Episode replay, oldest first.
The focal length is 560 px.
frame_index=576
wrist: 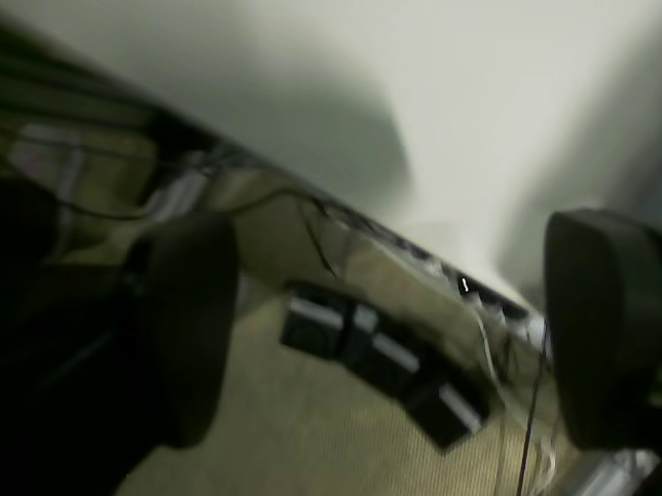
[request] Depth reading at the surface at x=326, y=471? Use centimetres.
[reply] About 98 centimeters from the camera.
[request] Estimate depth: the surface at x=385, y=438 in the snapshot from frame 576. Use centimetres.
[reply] The depth is 95 centimeters.
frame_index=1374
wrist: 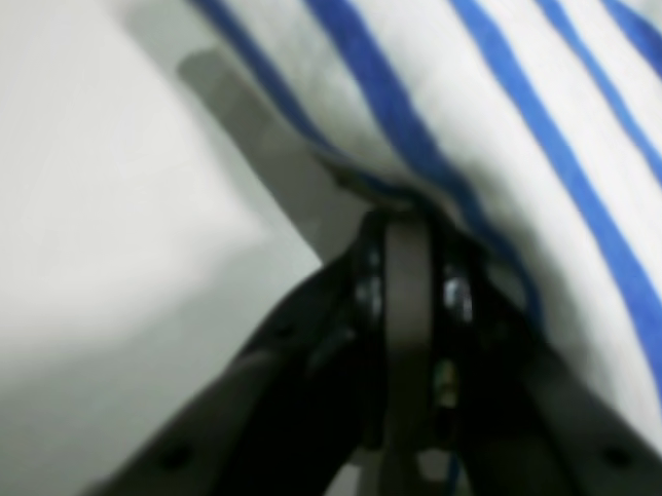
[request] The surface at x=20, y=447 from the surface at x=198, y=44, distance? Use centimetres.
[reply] Roughly 8 centimeters.
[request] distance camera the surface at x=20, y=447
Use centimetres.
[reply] Roughly 11 centimeters from the viewpoint.
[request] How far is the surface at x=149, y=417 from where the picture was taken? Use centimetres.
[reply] 11 centimeters from the camera.
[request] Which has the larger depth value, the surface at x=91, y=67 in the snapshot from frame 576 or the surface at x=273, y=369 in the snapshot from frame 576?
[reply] It's the surface at x=273, y=369 in the snapshot from frame 576.
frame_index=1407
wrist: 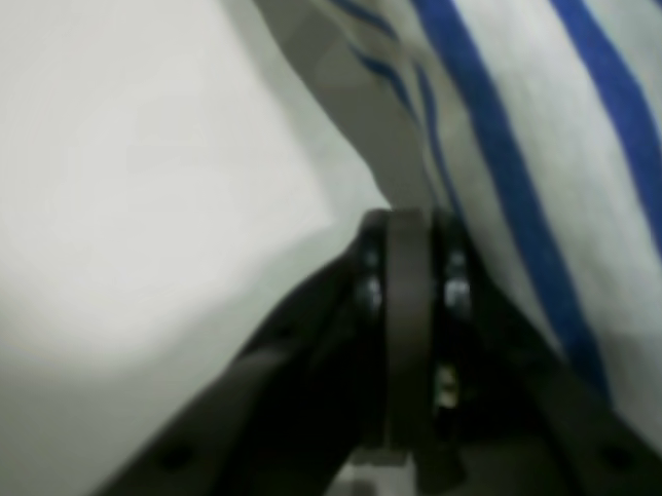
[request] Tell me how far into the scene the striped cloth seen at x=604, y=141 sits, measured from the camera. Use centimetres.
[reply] It's about 10 centimeters away.
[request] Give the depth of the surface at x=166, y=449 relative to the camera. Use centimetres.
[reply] Roughly 7 centimeters.
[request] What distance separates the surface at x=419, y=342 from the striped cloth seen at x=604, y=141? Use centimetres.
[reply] 5 centimeters or so.
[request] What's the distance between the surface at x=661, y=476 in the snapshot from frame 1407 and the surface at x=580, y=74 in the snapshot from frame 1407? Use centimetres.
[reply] Close to 7 centimeters.
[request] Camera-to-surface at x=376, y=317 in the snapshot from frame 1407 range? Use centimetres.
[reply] That's 9 centimeters.
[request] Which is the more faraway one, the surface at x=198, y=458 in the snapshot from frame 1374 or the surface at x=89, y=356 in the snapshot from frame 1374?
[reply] The surface at x=89, y=356 in the snapshot from frame 1374 is further away.
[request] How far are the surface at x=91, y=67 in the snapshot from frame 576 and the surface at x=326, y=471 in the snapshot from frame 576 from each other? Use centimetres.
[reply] Close to 91 centimeters.
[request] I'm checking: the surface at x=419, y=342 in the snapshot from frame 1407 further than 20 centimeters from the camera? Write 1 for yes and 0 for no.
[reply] 0
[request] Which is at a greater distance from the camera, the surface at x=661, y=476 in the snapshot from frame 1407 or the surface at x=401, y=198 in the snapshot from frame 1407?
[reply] My answer is the surface at x=401, y=198 in the snapshot from frame 1407.
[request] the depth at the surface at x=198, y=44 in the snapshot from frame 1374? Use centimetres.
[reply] Looks like 12 centimeters.
